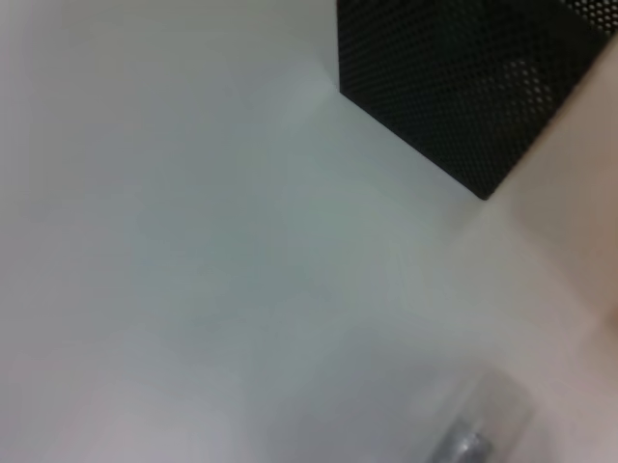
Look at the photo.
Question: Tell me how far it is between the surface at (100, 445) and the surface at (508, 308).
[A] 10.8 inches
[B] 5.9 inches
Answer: B

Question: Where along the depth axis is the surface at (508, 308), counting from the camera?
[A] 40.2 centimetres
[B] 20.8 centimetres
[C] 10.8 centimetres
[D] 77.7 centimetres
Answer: B

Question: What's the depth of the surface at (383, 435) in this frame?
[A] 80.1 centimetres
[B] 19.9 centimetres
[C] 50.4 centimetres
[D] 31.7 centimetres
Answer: B

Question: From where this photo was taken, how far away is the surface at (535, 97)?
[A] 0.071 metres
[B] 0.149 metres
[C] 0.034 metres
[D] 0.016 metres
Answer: B

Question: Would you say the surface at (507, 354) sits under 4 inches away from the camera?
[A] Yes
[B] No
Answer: B

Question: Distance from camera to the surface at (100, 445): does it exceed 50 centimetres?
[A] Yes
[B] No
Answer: B

